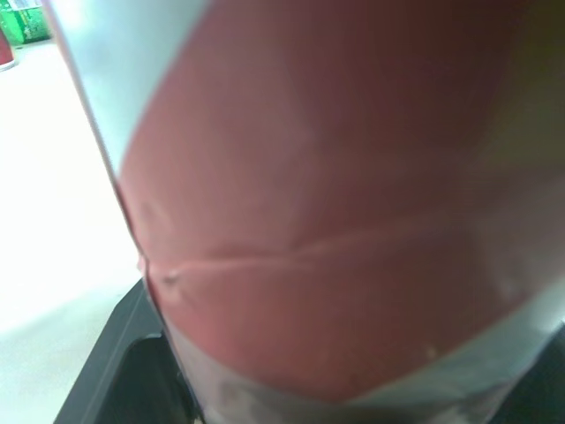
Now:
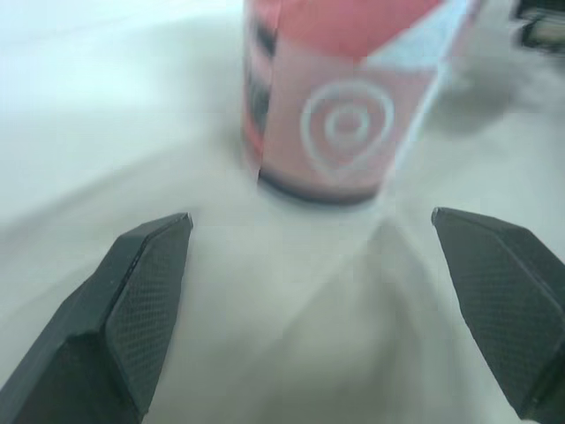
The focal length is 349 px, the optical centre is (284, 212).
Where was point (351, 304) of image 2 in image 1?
out of view
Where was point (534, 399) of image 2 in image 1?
on the gripper
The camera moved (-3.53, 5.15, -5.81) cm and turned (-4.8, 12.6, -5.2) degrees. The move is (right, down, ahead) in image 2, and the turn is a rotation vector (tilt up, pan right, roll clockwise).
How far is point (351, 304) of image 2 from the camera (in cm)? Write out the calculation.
Same point in image 1: out of view, so can't triangulate
Depth ~ 10.2 cm
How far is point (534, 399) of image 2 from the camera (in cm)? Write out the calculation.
Same point in image 1: it moves with the camera, so can't triangulate
Depth ~ 6.2 cm
